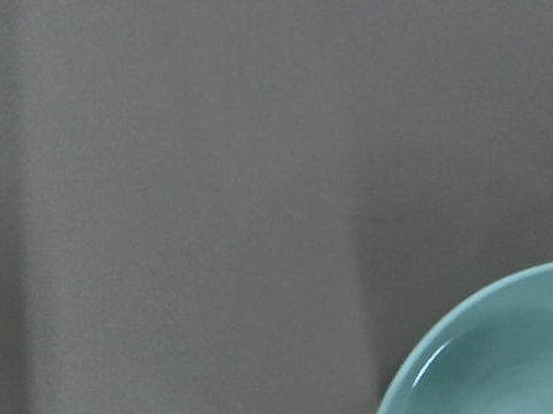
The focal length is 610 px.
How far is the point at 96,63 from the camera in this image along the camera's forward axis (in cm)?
20.0

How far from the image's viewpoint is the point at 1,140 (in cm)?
19.9

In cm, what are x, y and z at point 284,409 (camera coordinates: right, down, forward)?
(0.3, 6.2, 19.1)

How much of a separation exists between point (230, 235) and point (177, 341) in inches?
1.42

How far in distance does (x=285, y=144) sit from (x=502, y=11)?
0.09 metres

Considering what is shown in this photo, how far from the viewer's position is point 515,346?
0.615 ft

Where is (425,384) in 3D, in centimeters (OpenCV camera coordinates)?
(4.6, 5.5, 18.9)

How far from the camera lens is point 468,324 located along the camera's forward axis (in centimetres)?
18.8

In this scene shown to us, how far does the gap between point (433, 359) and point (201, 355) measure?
0.07 meters

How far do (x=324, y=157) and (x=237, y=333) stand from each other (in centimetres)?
6.2

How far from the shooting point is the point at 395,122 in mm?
198

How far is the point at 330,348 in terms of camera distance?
0.19 metres

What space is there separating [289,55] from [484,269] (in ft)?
0.31

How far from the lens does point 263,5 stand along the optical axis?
0.660ft

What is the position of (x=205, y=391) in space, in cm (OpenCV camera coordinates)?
(-2.1, 5.6, 19.2)

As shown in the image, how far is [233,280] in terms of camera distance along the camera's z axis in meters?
0.20

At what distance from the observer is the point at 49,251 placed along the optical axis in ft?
0.64

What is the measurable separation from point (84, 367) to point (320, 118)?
0.11m
